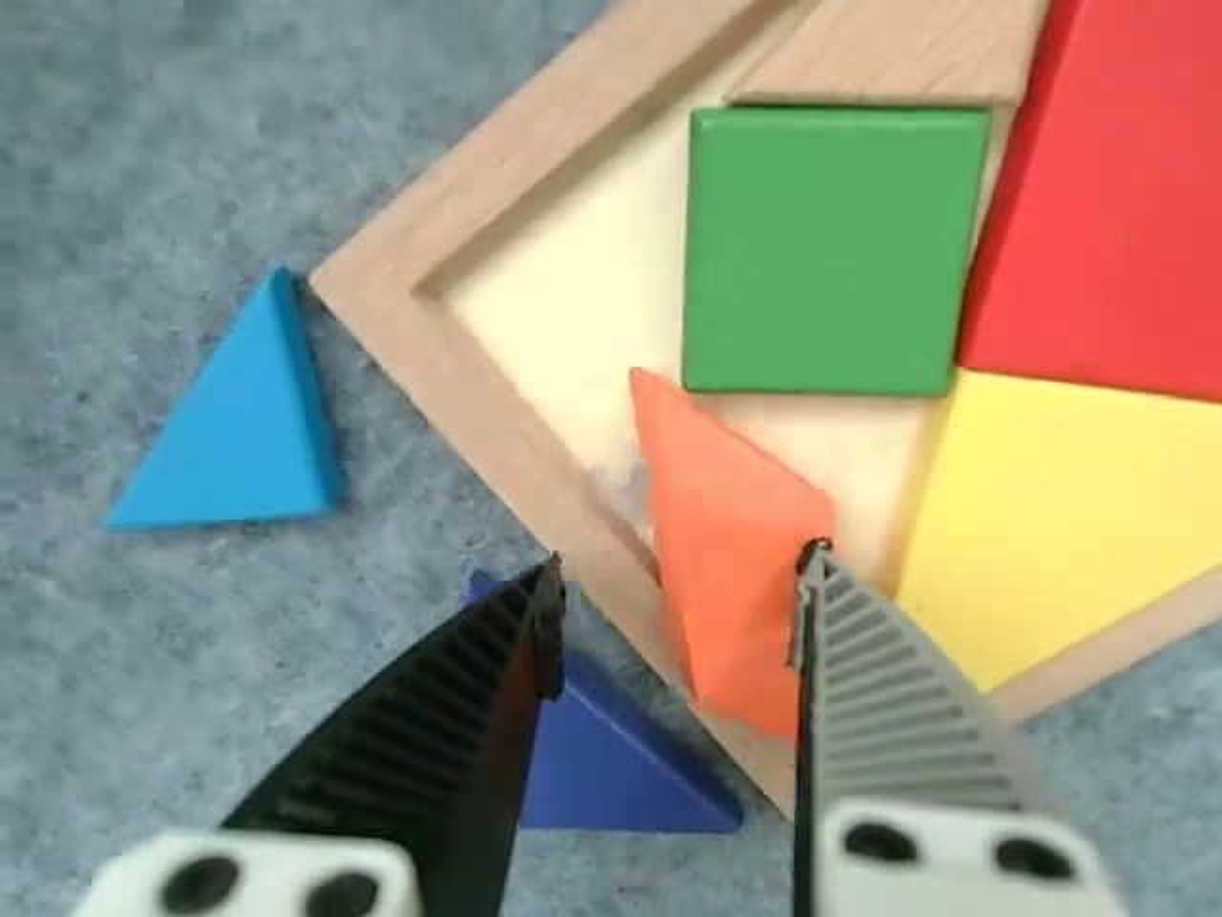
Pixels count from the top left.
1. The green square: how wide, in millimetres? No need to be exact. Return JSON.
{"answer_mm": 35}
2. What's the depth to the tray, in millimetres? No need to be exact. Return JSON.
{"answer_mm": 105}
